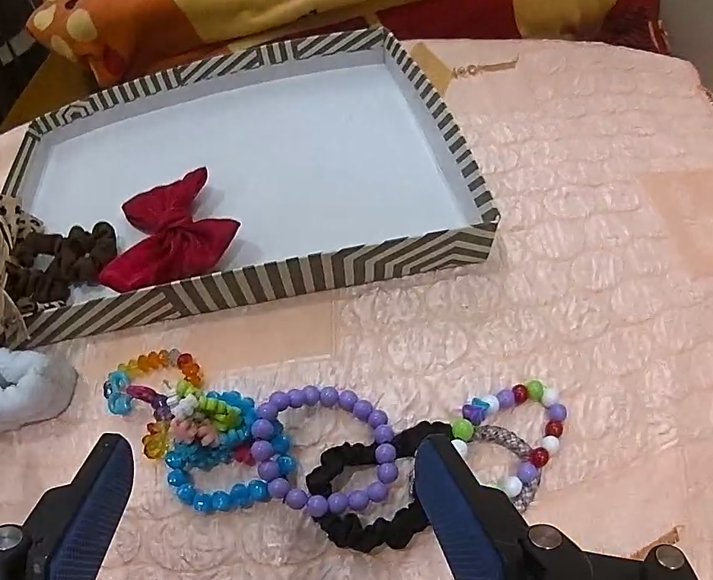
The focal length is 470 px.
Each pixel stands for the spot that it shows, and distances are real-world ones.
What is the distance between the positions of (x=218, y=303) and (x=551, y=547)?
0.212 meters

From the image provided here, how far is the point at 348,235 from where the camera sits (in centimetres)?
27.8

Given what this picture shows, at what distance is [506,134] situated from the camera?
1.102 feet

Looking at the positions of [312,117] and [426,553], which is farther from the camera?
[312,117]

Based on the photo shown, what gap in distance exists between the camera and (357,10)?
380mm

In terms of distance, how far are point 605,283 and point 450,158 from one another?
0.407 feet

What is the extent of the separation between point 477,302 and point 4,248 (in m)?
0.296

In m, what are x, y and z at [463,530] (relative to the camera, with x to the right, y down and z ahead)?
(0.023, 0.047, 0.084)

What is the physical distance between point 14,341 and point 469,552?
249 mm

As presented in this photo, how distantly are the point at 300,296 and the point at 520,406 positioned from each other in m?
0.131

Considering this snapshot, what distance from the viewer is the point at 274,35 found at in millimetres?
381

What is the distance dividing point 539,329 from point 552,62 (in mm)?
279

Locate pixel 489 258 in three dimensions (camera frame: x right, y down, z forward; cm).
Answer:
(7.9, -1.9, 27.0)

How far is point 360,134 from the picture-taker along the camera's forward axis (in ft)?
1.079

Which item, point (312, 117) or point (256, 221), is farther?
point (312, 117)

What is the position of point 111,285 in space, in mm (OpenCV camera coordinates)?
(-135, -4, 235)

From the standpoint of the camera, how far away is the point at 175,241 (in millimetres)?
254

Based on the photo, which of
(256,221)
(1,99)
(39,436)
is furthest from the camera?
(1,99)

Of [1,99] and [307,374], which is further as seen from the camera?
[1,99]

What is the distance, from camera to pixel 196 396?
0.202 meters

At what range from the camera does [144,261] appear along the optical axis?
0.803 ft

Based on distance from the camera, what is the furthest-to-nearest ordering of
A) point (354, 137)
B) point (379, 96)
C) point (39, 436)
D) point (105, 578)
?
point (379, 96) → point (354, 137) → point (39, 436) → point (105, 578)

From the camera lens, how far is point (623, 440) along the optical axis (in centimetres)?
20.6
